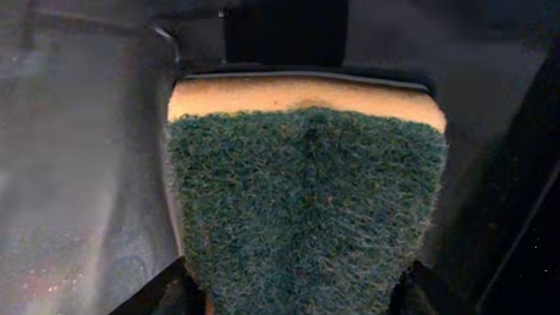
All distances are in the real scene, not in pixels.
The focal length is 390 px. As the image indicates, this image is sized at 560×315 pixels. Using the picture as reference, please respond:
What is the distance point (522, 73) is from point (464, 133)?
21 mm

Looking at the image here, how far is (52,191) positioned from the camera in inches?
4.26

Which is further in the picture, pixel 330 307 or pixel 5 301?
pixel 5 301

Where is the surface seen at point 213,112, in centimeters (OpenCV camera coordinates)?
(-1.3, -0.9, 7.4)

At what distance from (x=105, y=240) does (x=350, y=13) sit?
92 millimetres

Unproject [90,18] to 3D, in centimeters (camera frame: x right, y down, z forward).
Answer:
(-4.6, -3.4, 9.4)

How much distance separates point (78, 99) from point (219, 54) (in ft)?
0.126

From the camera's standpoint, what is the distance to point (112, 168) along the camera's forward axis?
10.6 cm

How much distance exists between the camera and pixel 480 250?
0.113 m

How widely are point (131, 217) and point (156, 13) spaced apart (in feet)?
0.184

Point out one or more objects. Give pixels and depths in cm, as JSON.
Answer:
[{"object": "green-topped yellow sponge", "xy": [304, 208], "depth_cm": 7.8}]

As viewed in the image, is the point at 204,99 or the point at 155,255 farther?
the point at 155,255

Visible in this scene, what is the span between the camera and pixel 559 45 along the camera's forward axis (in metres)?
0.095

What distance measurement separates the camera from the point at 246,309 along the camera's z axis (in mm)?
87

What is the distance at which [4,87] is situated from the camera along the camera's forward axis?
99mm

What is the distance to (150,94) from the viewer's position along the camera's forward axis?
3.92 inches

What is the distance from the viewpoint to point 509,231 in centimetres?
11.1
